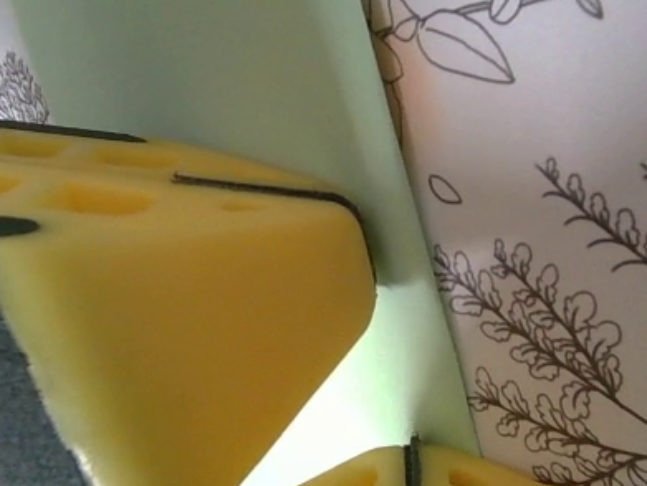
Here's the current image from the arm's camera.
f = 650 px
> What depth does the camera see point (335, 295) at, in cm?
It's 7.5 centimeters away.
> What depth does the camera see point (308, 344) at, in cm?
It's 7.2 centimeters away.
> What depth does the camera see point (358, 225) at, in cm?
It's 7.8 centimeters away.
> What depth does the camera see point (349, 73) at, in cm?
It's 7.6 centimeters away.
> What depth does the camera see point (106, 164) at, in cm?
It's 8.5 centimeters away.
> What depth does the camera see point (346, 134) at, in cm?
It's 8.1 centimeters away.
